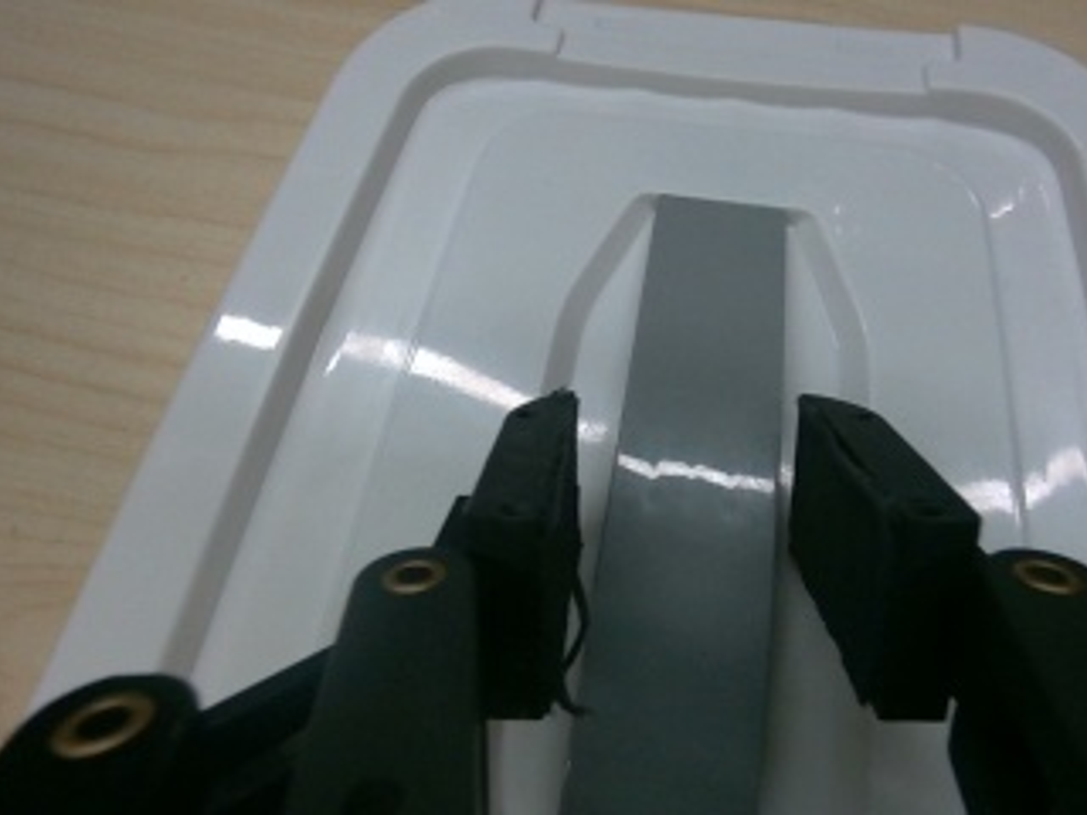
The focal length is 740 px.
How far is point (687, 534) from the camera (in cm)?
9.2
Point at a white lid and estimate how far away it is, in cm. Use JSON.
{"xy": [327, 371], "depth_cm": 12.7}
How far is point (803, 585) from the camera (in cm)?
9.5
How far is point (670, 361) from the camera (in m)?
0.104
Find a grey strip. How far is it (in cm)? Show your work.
Location: (698, 392)
Edges: (610, 503), (775, 524)
Size in pixels = √((775 − 610)² + (524 − 503)²) = 166 px
Actual size ≈ 2.1 cm
Depth = focal length × actual size ÷ size in pixels = 740 × 2.1 ÷ 166 = 9.4 cm
